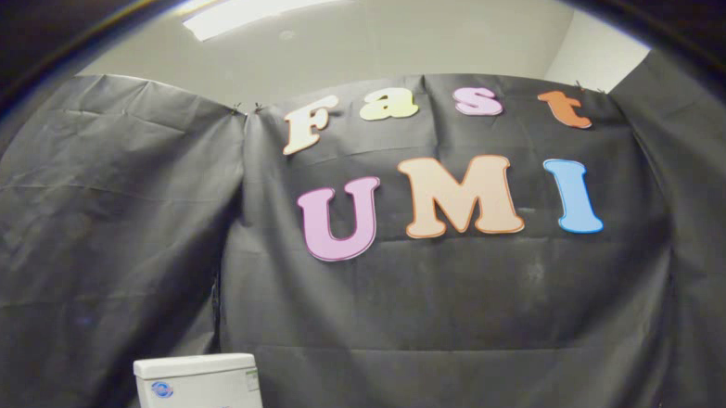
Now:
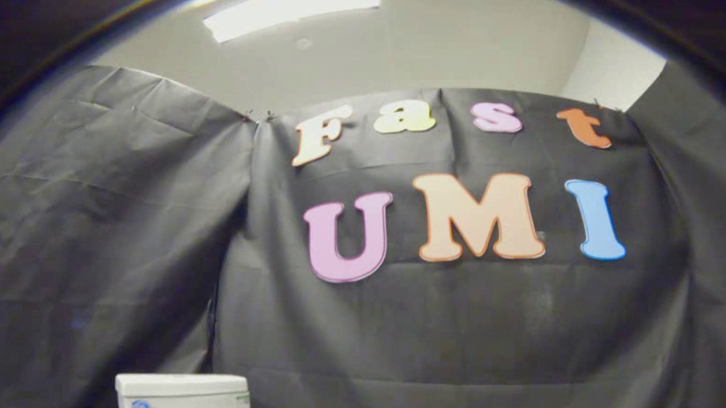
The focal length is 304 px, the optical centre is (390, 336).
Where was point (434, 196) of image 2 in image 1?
[418, 178]
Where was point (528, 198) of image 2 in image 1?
[507, 178]
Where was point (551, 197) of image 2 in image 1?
[529, 176]
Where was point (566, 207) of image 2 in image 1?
[545, 185]
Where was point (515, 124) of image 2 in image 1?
[495, 107]
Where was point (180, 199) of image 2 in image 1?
[178, 193]
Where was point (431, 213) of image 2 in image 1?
[416, 195]
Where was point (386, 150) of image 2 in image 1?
[372, 137]
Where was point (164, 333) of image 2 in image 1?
[174, 319]
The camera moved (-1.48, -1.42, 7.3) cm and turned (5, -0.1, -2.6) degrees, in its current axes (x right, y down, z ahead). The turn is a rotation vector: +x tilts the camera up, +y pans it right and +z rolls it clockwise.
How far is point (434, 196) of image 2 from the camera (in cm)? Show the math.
Match in image 1: (418, 178)
Lens distortion: too large to triangulate
Estimated depth ≈ 77.3 cm
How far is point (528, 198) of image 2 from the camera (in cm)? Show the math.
Match in image 1: (507, 178)
Lens distortion: too large to triangulate
Estimated depth ≈ 71.4 cm
